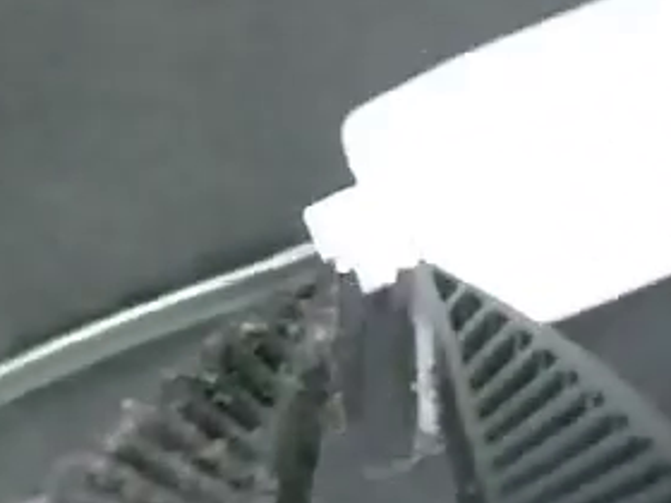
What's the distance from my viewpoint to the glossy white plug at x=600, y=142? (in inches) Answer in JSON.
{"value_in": 5.2}
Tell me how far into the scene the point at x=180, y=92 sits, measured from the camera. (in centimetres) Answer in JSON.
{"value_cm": 13.3}
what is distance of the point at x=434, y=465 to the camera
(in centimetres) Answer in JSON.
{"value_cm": 14.5}
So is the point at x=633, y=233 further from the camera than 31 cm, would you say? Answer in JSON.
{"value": false}
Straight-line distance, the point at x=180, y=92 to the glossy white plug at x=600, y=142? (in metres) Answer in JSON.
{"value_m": 0.052}
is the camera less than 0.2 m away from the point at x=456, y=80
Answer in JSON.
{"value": true}
